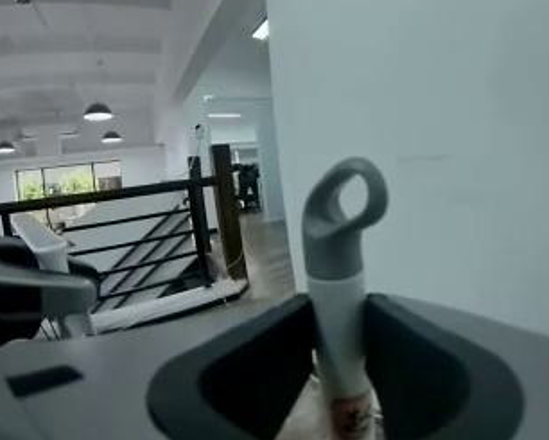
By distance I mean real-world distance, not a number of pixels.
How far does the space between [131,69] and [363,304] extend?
6.150m

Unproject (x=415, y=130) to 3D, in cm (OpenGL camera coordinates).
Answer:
(32.0, 20.0, -54.1)

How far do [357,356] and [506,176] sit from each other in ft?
1.622

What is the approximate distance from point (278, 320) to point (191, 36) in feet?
9.085

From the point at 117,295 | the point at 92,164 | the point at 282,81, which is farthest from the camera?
the point at 92,164

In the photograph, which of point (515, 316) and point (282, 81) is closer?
point (515, 316)

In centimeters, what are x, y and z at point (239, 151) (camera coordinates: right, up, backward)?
(-75.6, 138.4, -560.5)

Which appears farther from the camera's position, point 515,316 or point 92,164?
point 92,164

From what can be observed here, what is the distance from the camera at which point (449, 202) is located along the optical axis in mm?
511

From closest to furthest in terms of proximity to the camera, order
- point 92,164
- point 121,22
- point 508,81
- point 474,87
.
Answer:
point 508,81 → point 474,87 → point 121,22 → point 92,164

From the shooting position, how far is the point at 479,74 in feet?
1.209

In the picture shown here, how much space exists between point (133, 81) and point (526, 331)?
6.464 meters

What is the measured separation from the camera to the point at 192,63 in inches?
94.70

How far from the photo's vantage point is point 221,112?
15.571ft

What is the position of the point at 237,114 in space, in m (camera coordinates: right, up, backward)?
(-0.749, 1.943, -4.911)

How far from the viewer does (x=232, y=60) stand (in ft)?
13.428

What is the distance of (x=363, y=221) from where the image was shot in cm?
9.3

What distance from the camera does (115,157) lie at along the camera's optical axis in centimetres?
640.6

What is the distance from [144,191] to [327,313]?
2.067m

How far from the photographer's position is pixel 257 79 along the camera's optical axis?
14.767ft

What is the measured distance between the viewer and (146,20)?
3.321 metres

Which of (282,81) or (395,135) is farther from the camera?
(282,81)

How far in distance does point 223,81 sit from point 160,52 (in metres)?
1.275
